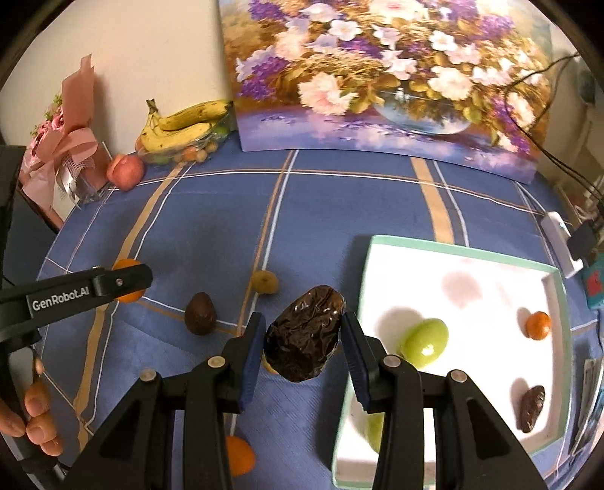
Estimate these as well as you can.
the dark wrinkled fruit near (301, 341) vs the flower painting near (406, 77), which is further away flower painting
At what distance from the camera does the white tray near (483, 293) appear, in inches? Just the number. 7.7
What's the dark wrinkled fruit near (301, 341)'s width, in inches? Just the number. 1.3
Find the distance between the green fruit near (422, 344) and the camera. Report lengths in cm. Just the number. 15.2
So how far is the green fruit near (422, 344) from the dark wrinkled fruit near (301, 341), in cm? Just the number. 10.8
